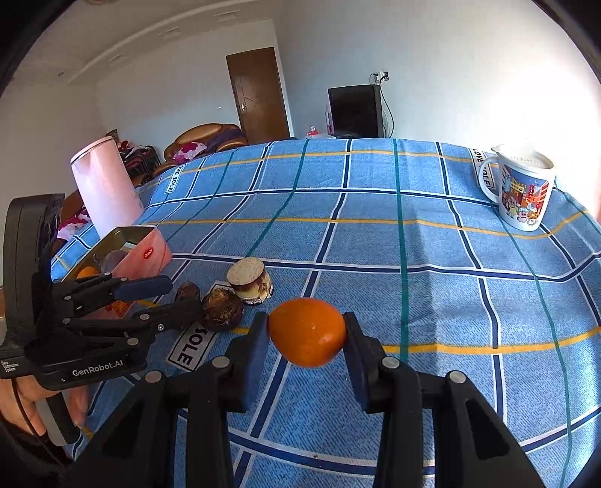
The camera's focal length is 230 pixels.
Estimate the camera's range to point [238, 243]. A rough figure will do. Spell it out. twenty-six centimetres
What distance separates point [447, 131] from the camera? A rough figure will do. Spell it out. ninety-three centimetres
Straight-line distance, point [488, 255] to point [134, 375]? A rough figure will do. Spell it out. thirty-five centimetres
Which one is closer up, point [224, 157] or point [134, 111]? point [224, 157]
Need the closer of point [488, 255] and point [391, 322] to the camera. point [391, 322]
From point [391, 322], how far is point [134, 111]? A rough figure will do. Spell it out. four hundred seventy-six centimetres
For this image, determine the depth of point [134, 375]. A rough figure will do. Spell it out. fourteen centimetres
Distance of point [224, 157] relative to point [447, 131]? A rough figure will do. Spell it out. one hundred eighteen centimetres
